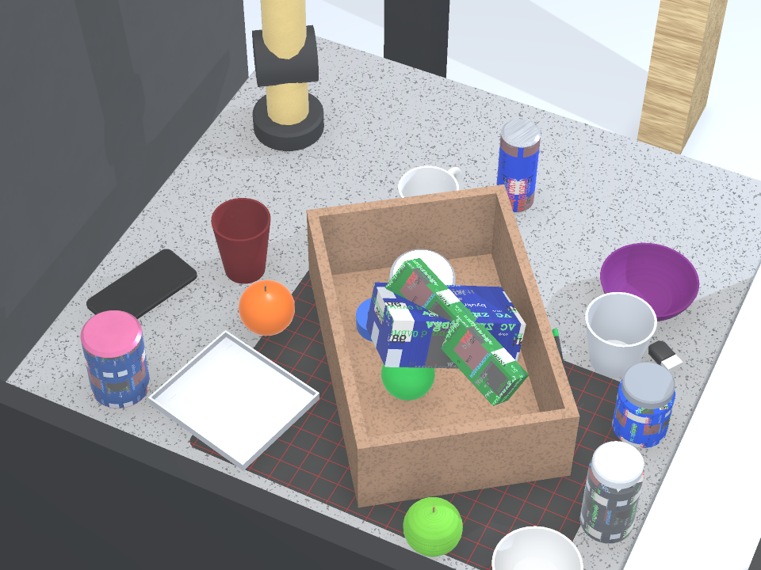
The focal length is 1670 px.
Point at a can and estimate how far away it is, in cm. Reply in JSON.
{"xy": [519, 162], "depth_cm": 222.4}
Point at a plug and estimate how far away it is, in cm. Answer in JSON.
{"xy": [664, 355], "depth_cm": 212.0}
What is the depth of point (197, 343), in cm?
214.8
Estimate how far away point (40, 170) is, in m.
2.183
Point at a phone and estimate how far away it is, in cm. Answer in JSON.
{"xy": [144, 286], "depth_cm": 220.1}
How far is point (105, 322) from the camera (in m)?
2.028
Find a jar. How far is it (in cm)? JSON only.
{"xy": [612, 492], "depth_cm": 187.0}
